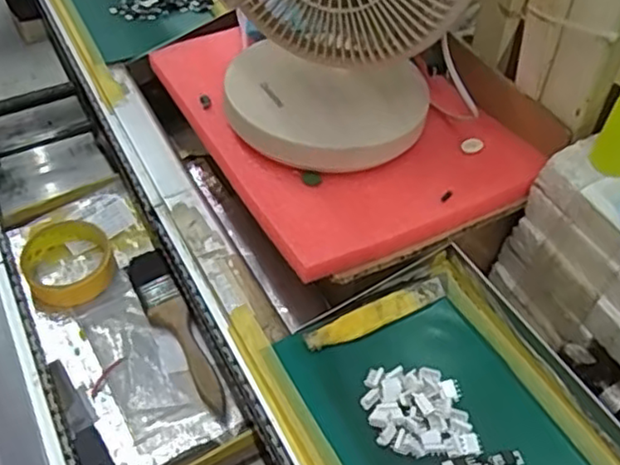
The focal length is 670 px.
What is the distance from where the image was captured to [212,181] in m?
0.768

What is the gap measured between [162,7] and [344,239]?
466mm

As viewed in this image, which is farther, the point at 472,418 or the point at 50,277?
the point at 50,277

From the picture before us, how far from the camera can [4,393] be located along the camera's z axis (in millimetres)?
480

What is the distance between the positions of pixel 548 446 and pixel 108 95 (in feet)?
1.813

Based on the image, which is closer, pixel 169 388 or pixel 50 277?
pixel 169 388

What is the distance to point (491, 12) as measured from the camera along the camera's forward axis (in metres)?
0.827

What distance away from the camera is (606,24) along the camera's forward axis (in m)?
0.516

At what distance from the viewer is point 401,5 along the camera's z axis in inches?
19.55

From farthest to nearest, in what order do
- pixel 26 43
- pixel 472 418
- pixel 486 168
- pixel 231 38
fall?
pixel 26 43, pixel 231 38, pixel 486 168, pixel 472 418

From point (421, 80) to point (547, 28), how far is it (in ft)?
0.404

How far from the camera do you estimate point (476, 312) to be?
544 mm

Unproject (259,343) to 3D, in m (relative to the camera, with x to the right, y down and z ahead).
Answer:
(-0.039, 0.085, 0.512)

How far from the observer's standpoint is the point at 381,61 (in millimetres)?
533

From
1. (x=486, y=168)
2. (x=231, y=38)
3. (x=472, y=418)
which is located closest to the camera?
(x=472, y=418)

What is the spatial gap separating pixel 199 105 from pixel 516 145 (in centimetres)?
30.9

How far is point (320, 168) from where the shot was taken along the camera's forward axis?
594 millimetres

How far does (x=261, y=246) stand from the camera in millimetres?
703

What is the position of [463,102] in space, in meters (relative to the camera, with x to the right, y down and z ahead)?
(0.150, -0.127, 0.650)

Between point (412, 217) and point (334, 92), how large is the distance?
13.6cm

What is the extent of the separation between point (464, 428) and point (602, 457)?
9.5 cm

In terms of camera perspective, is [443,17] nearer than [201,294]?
Yes

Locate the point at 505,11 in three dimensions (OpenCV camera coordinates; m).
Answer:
(0.234, -0.266, 0.799)
